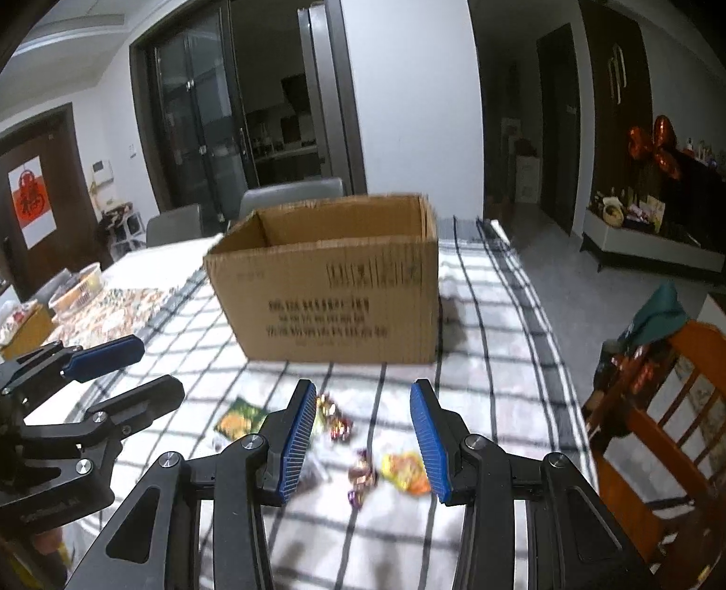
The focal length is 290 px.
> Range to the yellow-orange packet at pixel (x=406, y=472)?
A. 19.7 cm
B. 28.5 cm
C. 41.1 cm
A. 19.7 cm
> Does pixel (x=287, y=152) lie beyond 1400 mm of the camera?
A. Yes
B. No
A. Yes
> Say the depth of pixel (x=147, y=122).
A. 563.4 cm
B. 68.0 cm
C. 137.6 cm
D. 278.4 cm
C. 137.6 cm
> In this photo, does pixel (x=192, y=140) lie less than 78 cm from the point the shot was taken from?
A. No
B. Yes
A. No
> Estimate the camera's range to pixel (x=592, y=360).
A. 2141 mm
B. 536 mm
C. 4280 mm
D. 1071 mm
D. 1071 mm
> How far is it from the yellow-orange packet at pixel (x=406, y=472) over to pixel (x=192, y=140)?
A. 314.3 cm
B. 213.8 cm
B. 213.8 cm
